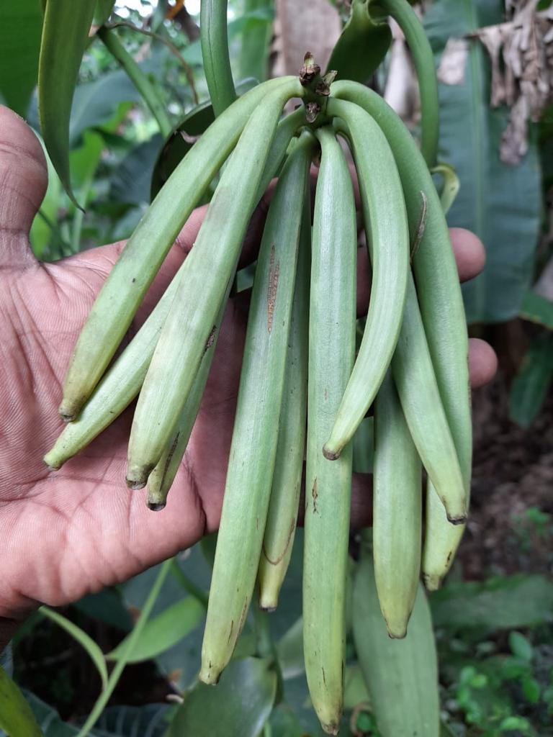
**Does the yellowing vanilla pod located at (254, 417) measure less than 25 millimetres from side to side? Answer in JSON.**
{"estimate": true}

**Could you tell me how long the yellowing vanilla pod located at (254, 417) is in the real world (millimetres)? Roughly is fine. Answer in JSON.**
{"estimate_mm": 168}

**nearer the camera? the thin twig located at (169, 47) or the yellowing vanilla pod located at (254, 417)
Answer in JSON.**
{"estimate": "yellowing vanilla pod"}

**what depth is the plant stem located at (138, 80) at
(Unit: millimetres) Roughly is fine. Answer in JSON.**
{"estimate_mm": 319}

